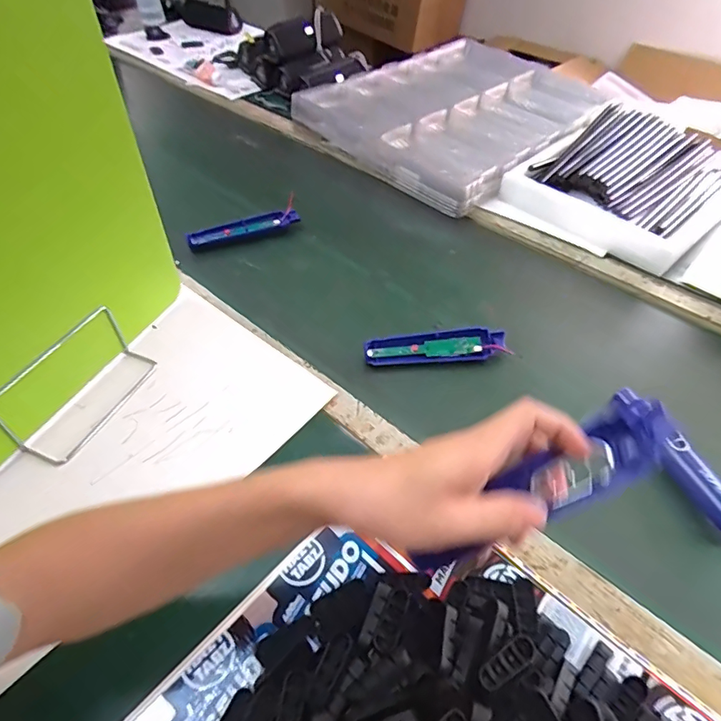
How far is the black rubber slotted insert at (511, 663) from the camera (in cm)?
33.3
